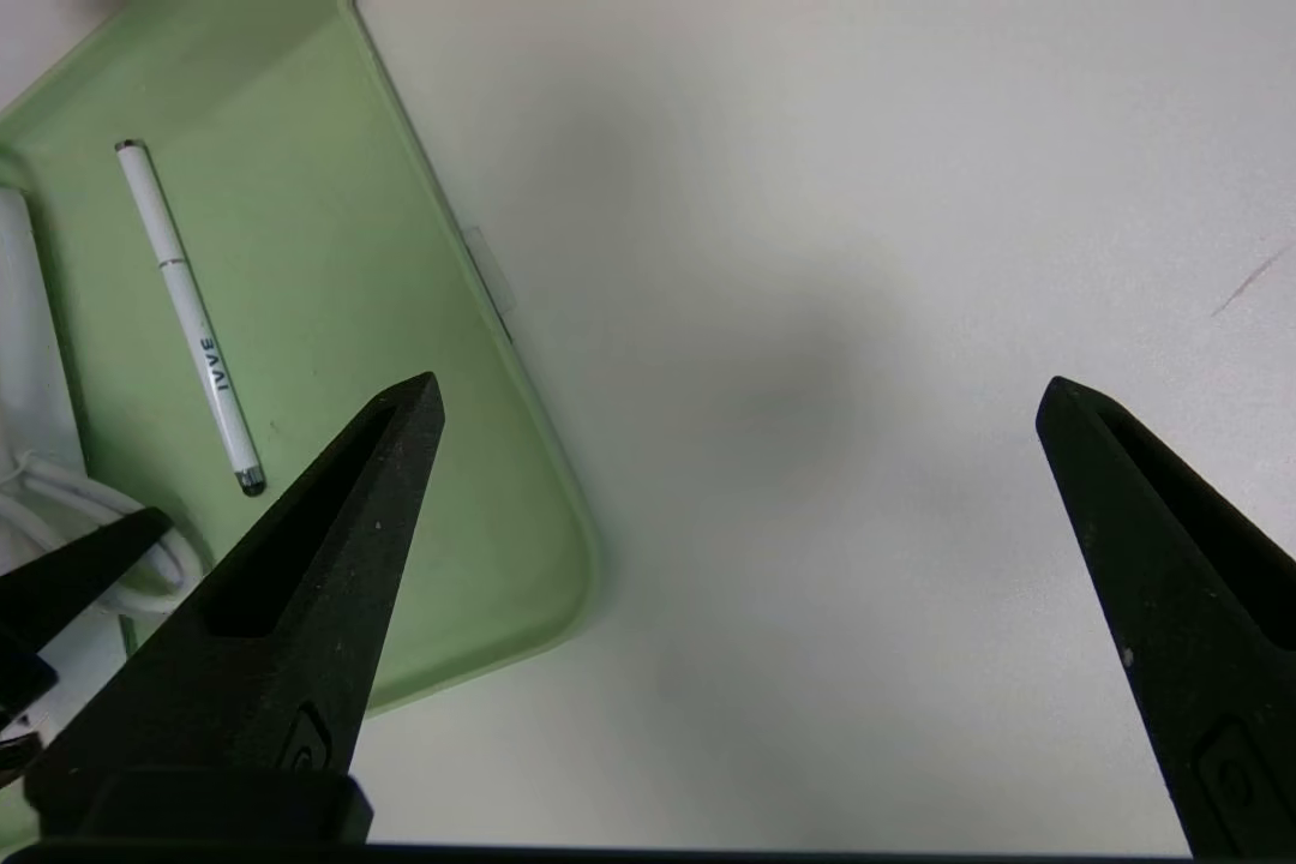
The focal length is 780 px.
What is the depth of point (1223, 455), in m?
0.21
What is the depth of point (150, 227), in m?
0.29
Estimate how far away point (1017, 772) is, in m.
0.24
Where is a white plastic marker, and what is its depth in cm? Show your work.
Position in the image: (132, 154)
Edges: (127, 140), (257, 494)
Size in the image = √((257 - 127)² + (494 - 140)²) = 377 px
Physical size ≈ 13.9 cm
Distance from the camera = focal length · physical size / size in the image = 780 · 13.9 / 377 = 28.8 cm
